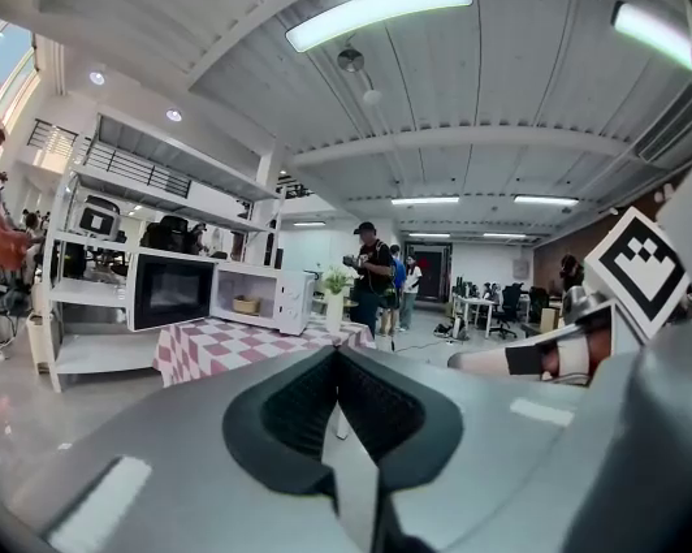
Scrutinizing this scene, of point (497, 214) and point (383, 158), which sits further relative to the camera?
point (497, 214)

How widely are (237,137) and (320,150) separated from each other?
1.211 m

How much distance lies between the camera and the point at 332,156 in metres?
2.517

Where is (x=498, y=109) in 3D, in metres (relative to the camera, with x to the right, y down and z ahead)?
(1.684, -1.718, 1.338)

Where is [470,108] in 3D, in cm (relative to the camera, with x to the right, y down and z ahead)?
(138.0, -176.0, 145.5)

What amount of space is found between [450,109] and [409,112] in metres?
0.473

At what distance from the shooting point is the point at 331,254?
4867 millimetres

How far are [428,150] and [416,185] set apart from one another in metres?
1.117

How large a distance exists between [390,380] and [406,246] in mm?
5860

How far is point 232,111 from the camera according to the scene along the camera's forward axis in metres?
1.663

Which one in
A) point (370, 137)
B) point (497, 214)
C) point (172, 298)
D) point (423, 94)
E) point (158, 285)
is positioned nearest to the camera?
point (158, 285)

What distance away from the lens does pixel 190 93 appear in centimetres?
114.3

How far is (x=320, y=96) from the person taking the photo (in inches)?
62.77

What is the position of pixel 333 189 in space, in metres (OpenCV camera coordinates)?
(-0.265, -1.902, 3.990)

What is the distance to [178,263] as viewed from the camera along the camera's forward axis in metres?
0.561

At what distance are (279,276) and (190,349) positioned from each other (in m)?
0.418

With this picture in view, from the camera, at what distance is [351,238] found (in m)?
4.781

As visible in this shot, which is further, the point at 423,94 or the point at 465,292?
the point at 465,292

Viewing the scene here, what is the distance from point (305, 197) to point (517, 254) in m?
6.143

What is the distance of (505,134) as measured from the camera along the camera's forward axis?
1.510 meters

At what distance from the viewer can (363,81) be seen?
135.3 centimetres

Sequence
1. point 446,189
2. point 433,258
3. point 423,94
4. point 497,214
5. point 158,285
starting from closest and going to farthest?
point 158,285 → point 423,94 → point 446,189 → point 497,214 → point 433,258

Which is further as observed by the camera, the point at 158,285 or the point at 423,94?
the point at 423,94
